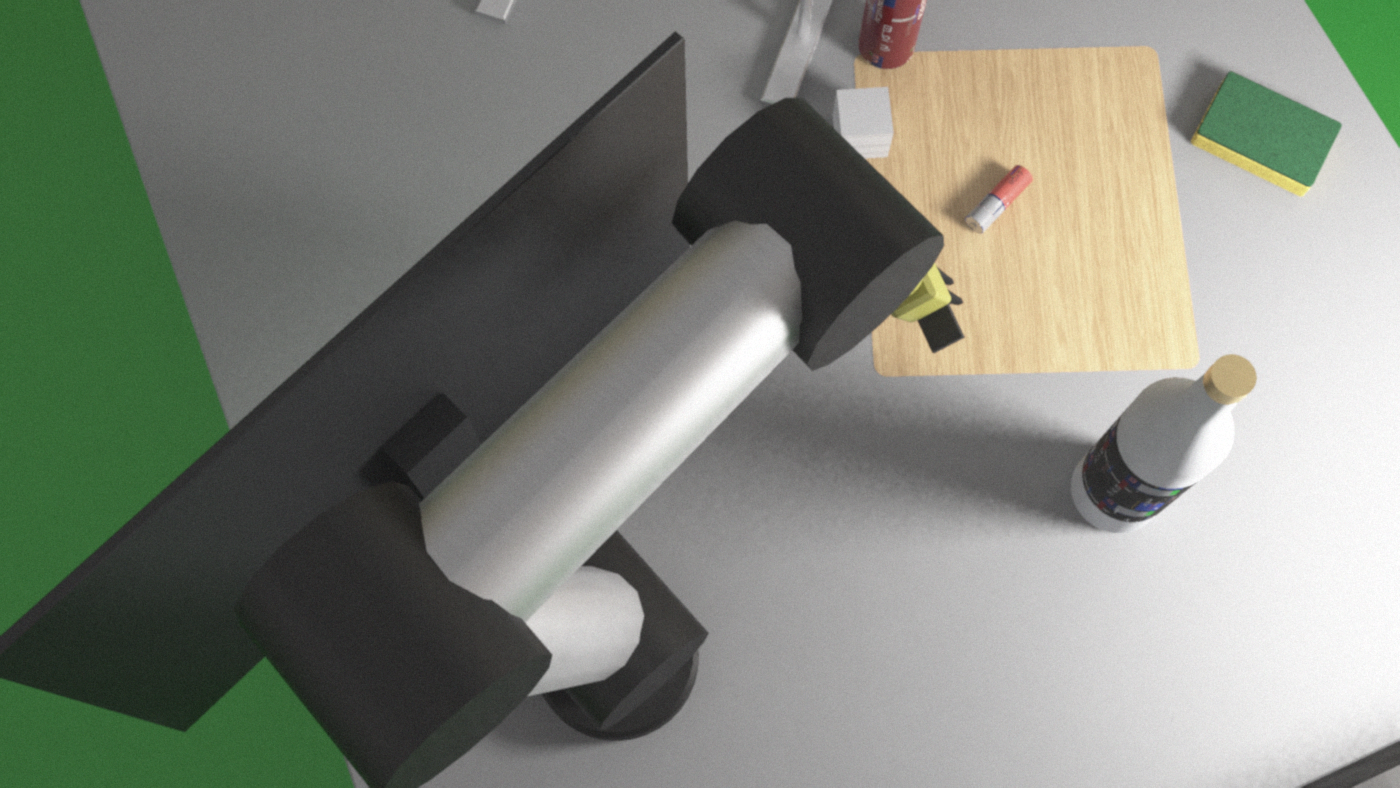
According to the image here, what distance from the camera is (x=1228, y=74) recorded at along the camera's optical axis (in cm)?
137.2

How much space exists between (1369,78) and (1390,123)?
0.074 meters

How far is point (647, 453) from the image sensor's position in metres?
0.735

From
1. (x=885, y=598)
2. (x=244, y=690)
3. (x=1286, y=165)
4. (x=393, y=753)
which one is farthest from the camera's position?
(x=244, y=690)

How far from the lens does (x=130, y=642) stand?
2.996 ft

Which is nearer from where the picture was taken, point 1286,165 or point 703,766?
point 703,766

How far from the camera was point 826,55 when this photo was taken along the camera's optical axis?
140.9cm

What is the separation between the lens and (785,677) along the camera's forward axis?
4.031 ft

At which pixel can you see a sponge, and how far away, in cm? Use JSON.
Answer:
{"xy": [1266, 134], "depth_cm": 135.3}

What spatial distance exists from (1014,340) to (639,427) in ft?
2.185

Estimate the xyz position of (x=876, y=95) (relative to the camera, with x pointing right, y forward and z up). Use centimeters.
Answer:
(15.8, 134.3, 26.7)

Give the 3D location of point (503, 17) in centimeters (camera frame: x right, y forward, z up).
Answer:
(-18.5, 141.0, 35.4)

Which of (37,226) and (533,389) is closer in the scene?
(533,389)

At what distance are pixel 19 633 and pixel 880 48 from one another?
89.3cm

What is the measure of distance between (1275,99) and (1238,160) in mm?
66

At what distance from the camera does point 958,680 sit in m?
1.227

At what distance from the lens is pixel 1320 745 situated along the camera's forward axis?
121.0 centimetres

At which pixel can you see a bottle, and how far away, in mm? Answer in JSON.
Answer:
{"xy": [1160, 446], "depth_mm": 1077}

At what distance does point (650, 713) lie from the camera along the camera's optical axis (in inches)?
46.68
